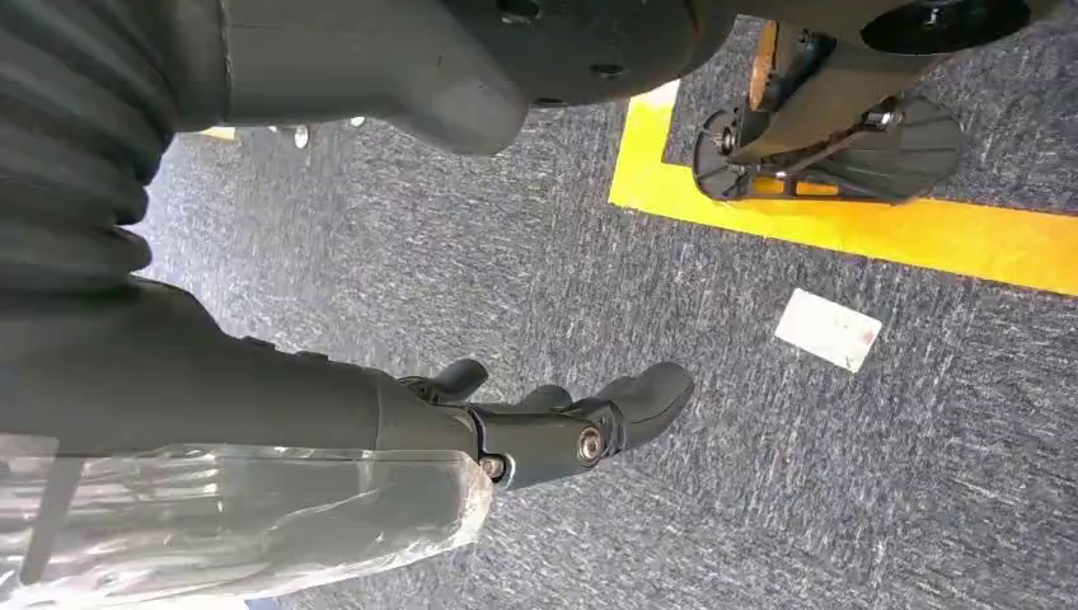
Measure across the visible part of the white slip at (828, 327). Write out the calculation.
True size: about 5.3 cm
Endpoints: (816, 355), (839, 305)
Size in the image = sqrt((839 - 816)^2 + (355 - 305)^2) = 55 px
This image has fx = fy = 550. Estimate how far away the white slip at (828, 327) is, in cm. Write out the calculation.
Depth = focal length * true size / size in the image = 550 * 5.3 / 55 = 53.0 cm
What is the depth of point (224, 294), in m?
1.360
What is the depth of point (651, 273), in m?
0.647
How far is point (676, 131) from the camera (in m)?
0.623
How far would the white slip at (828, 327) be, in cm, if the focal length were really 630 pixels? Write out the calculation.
Depth = focal length * true size / size in the image = 630 * 5.3 / 55 = 60.7 cm
